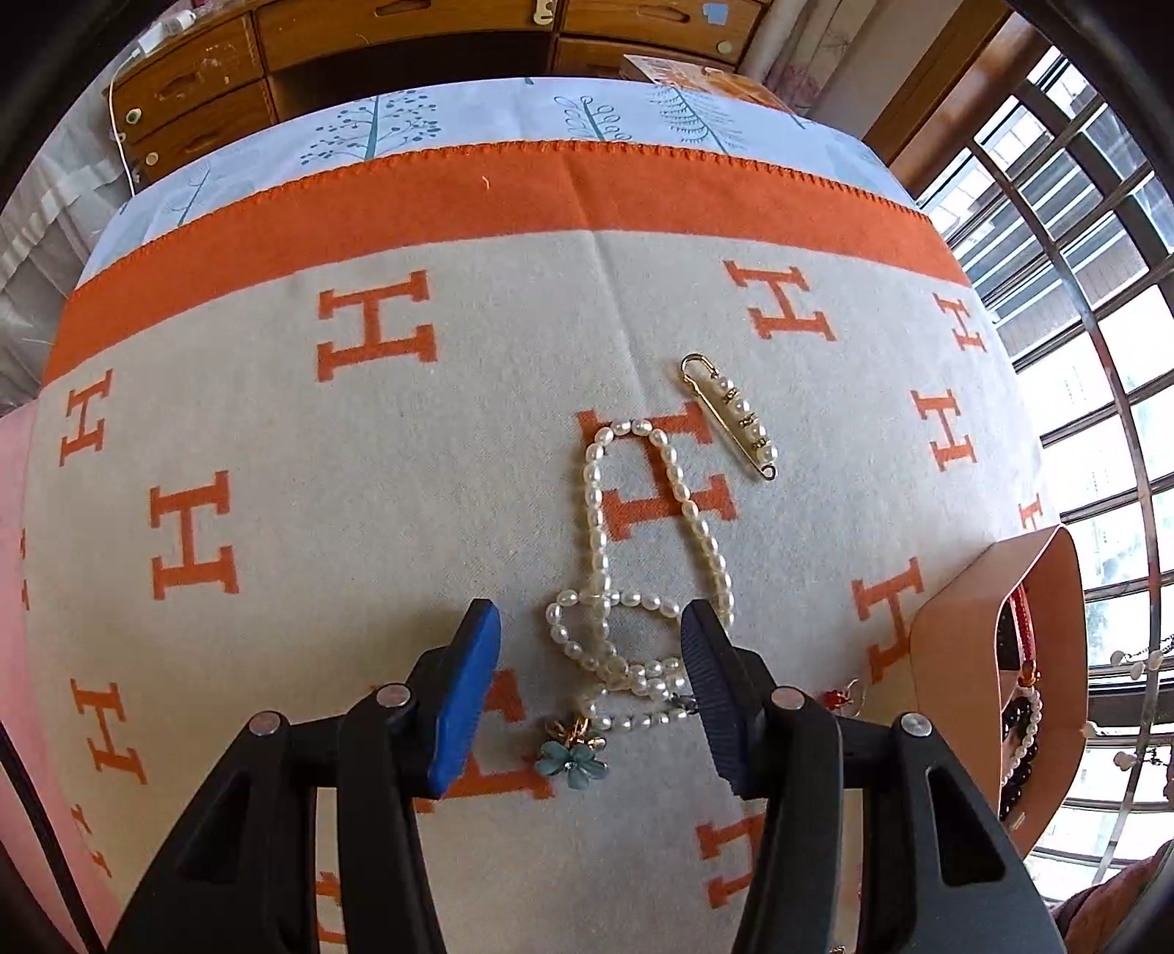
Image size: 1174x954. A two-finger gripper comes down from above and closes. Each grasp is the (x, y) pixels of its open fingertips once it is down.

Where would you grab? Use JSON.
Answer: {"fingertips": [[541, 801], [599, 710]]}

